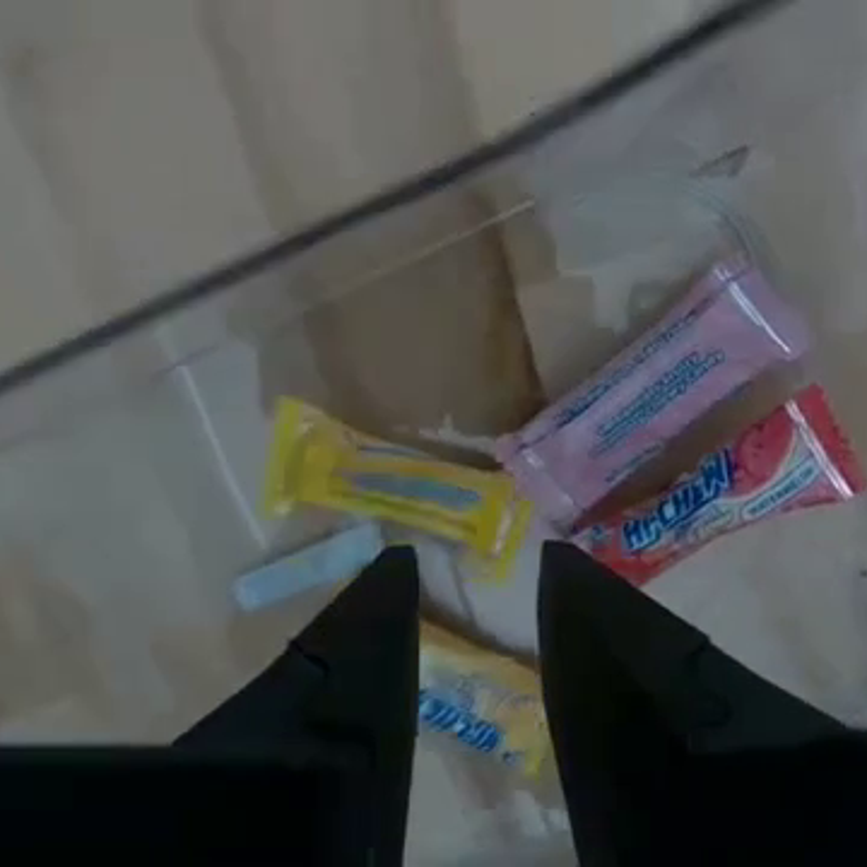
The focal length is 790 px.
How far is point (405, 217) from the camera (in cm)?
16.6
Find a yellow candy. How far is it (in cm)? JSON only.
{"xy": [340, 470], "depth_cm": 16.8}
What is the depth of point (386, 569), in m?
0.095
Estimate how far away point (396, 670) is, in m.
0.073
